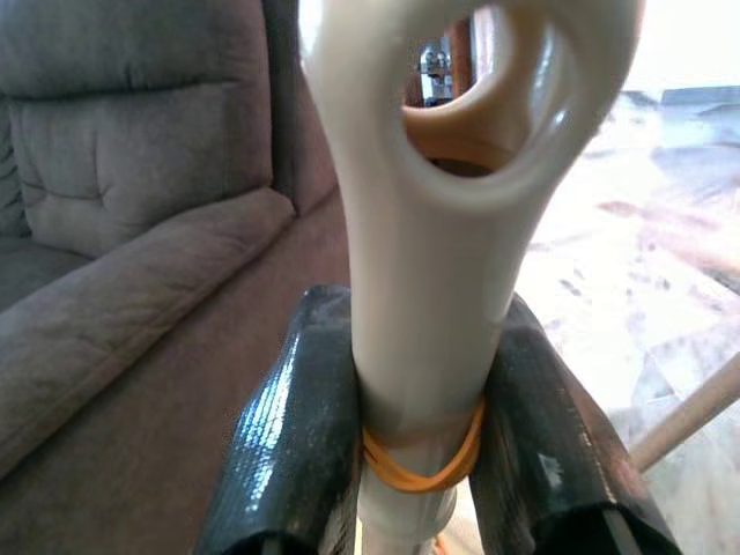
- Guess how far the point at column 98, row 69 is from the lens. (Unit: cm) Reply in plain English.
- Looks like 80.3cm.
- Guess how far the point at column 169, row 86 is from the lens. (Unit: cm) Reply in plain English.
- 77.1cm, roughly.
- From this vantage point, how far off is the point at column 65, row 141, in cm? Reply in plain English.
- About 91.3cm from the camera.
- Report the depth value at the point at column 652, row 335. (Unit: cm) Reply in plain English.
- Roughly 108.9cm from the viewpoint.
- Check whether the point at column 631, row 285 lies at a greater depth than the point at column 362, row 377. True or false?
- true
